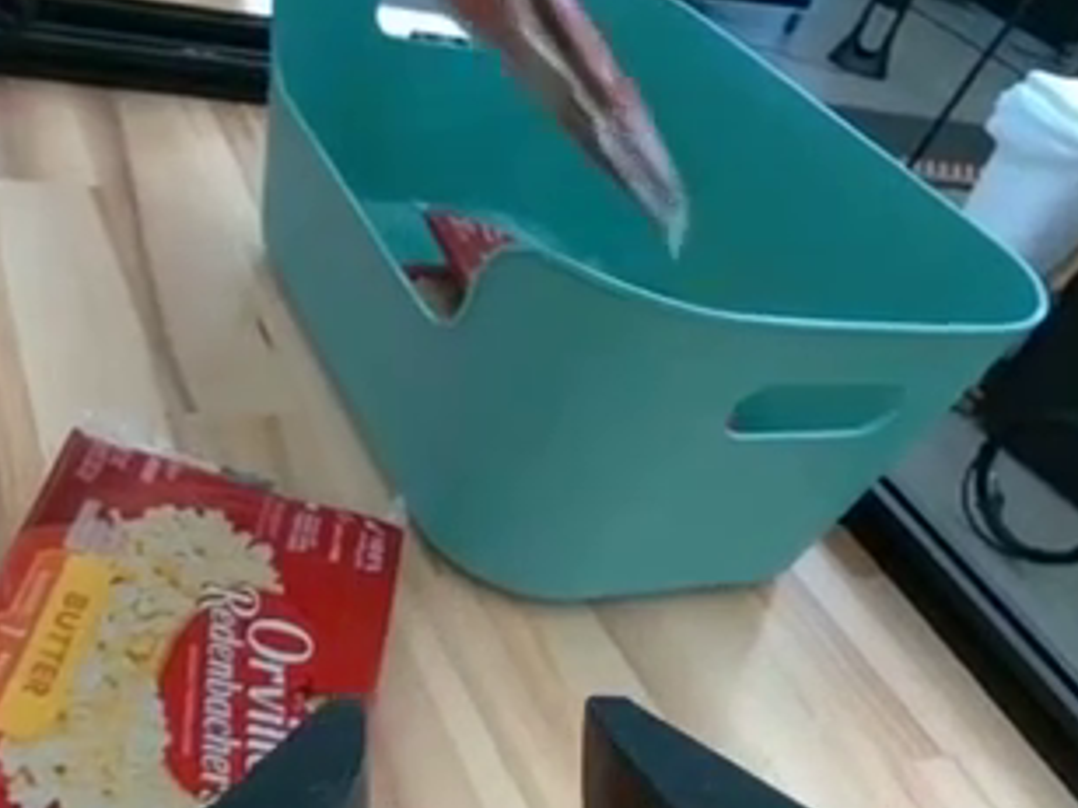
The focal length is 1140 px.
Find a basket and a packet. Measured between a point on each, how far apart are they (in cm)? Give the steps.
Basket: at (635, 428), depth ~ 29.8 cm
Packet: at (183, 613), depth ~ 30.0 cm
Offset across the image ~ 12.8 cm
Depth offset = 30.0 - 29.8 = 0.2 cm
Distance = sqrt(offset across the image**2 + depth offset**2) = sqrt(12.8**2 + 0.2**2) = 12.8 cm
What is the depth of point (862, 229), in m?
0.397
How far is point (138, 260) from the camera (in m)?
0.445
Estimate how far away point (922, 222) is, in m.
0.375
